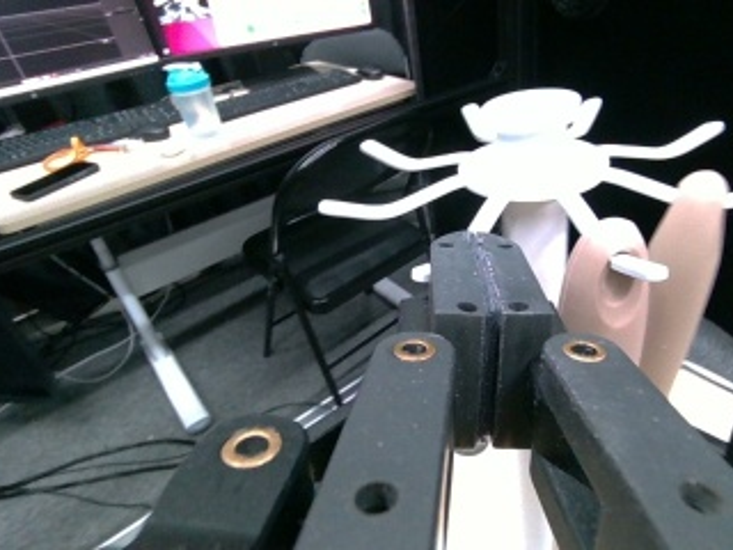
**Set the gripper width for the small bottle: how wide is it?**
8.1 centimetres

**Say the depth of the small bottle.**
111.7 centimetres

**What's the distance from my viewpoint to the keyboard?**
113.3 centimetres

